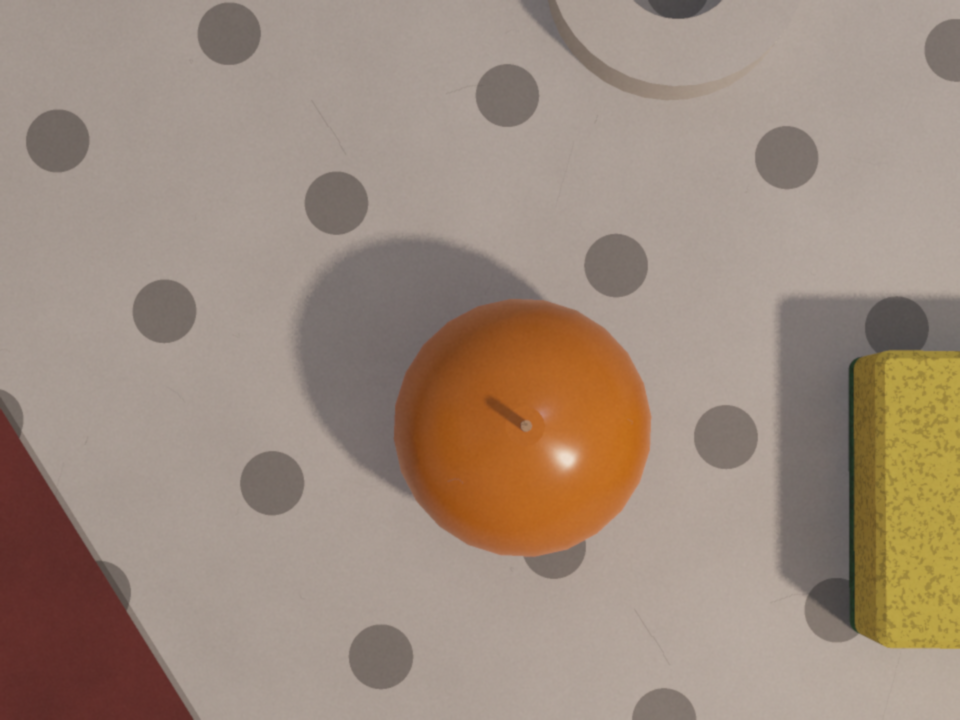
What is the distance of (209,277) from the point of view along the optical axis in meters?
0.47

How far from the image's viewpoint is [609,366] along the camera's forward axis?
416mm

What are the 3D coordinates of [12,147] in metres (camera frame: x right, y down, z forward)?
(-0.124, -0.056, 0.468)

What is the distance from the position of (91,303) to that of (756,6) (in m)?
0.19

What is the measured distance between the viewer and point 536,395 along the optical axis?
0.41 meters

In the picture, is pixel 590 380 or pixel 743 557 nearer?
pixel 590 380

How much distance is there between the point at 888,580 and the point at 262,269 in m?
0.18

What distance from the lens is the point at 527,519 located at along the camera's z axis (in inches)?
16.20

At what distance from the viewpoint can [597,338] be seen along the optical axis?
42.0 centimetres

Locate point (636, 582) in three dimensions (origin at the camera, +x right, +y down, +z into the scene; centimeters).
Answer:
(4.1, 5.8, 46.2)

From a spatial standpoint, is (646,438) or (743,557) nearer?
(646,438)

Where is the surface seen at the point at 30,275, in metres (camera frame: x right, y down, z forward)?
(-0.119, -0.022, 0.466)

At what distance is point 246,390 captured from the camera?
464 mm

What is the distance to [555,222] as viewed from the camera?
467mm

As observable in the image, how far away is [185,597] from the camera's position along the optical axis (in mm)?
462

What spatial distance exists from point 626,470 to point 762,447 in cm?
6.1

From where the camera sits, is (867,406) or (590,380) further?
(867,406)

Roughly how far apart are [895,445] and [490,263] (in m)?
0.12

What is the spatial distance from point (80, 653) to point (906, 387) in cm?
96.1

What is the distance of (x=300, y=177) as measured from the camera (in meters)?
0.47
